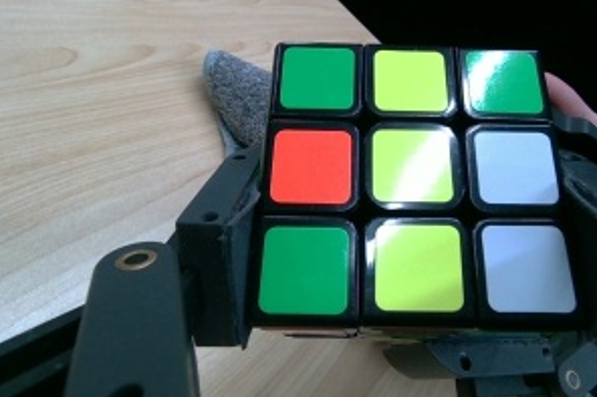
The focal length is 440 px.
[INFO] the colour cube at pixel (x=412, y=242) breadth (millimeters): 60
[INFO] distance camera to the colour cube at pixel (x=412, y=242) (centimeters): 8.5
